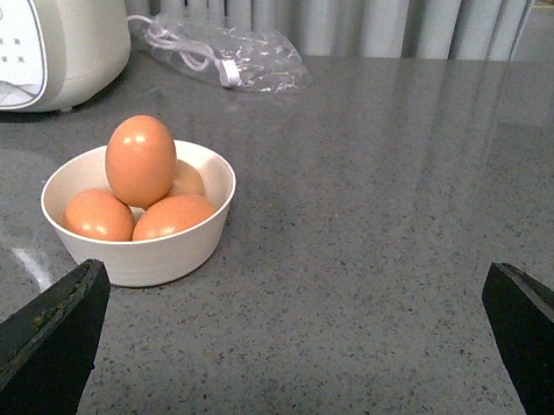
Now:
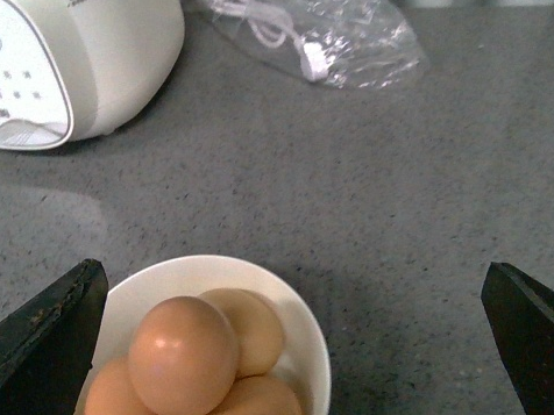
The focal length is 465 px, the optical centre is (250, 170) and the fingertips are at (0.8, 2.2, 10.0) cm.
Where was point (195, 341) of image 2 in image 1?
[150, 139]
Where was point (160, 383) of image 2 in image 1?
[126, 169]
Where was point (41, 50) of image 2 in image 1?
[33, 22]
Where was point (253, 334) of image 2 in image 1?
[184, 177]
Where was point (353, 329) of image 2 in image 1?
[253, 201]
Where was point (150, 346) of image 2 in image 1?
[121, 144]
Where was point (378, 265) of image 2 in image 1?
[272, 173]
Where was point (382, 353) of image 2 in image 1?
[273, 211]
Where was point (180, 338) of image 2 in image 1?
[142, 136]
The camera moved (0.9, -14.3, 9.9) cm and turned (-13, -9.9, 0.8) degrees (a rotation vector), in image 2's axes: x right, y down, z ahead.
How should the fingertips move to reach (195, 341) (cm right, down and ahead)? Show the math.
Same point in image 1: (150, 139)
Lens distortion: small
Corrected for the turn = (150, 139) rotated by (13, 9.9, -0.8) degrees = (229, 32)
Parallax in y = 32 − 341 = -309 px
Pixels from centre = 32 − 170 = -138 px
Depth = (focal length × move down − pixels from centre × move ahead) ÷ parallax = (465 × (-14.3) − (-138) × 9.9) ÷ (-309) = (-6649.5 − (-1366.2)) ÷ (-309) = -5283.3 ÷ (-309) = 17.1 cm
Right of the camera = (x − centre x) × depth ÷ focal length = (195 − 250) × 17.1 ÷ 465 = -2.0 cm
Down from the camera = (y − centre y) × depth ÷ focal length = (341 − 170) × 17.1 ÷ 465 = 6.3 cm
From the fingertips = (right, down, depth) − fingertips = (-2.0, 6.3, 17.1) − (0.8, 2.2, 10.0) = (-2.8, 4.1, 7.1) cm
Between the fingers? no
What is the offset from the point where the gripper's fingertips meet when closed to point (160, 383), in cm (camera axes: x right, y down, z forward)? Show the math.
Same point in image 1: (126, 169)
Lens distortion: small
Corrected for the turn = (126, 169) rotated by (13, 9.9, -0.8) degrees = (207, 64)
Parallax in y = 64 − 383 = -319 px
Pixels from centre = 64 − 170 = -106 px
Depth = (focal length × move down − pixels from centre × move ahead) ÷ parallax = (465 × (-14.3) − (-106) × 9.9) ÷ (-319) = (-6649.5 − (-1049.4)) ÷ (-319) = -5600.1 ÷ (-319) = 17.6 cm
Right of the camera = (x − centre x) × depth ÷ focal length = (160 − 250) × 17.6 ÷ 465 = -3.4 cm
Down from the camera = (y − centre y) × depth ÷ focal length = (383 − 170) × 17.6 ÷ 465 = 8.1 cm
From the fingertips = (right, down, depth) − fingertips = (-3.4, 8.1, 17.6) − (0.8, 2.2, 10.0) = (-4.2, 5.9, 7.6) cm
Between the fingers? no
